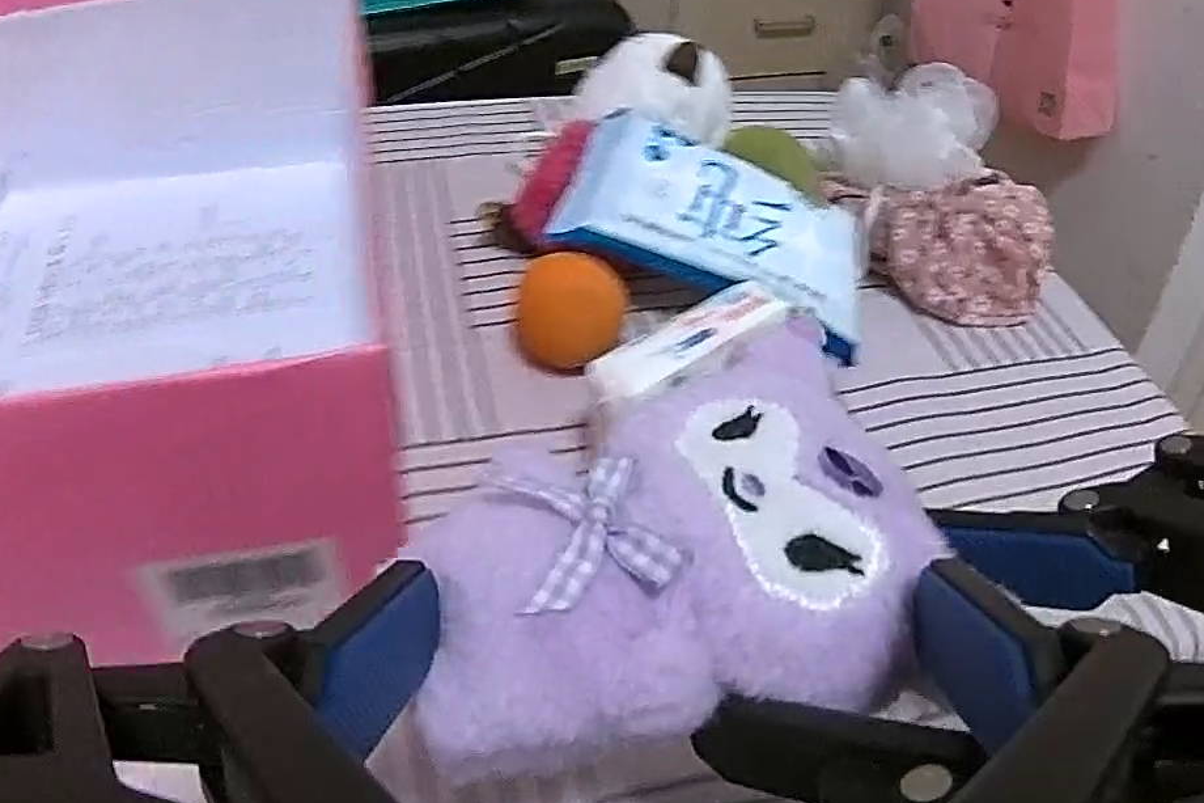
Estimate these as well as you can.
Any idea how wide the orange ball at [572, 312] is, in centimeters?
3.9 centimeters
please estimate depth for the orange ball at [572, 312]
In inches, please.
13.5 inches
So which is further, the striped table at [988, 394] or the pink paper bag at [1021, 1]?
the pink paper bag
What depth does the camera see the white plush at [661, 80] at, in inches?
16.5 inches
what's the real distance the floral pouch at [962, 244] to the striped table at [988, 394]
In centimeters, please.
7.0 centimeters
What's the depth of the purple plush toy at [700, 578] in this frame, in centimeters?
15.2 centimeters
